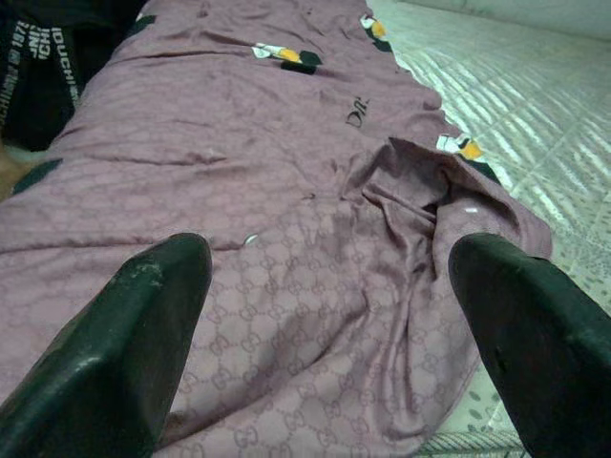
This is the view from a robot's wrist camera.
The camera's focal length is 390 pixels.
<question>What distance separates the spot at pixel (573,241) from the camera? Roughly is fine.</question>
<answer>44 cm</answer>
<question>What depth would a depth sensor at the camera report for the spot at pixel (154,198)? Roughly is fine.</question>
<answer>33 cm</answer>
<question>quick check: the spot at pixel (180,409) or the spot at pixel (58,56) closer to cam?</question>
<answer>The spot at pixel (180,409)</answer>
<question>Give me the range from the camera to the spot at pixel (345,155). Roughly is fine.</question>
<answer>45 cm</answer>
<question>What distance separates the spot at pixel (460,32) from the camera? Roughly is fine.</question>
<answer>108 cm</answer>
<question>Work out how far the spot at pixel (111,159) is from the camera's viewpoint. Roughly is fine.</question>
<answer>38 cm</answer>
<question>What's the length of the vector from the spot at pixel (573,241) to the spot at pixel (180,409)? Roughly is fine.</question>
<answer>45 cm</answer>
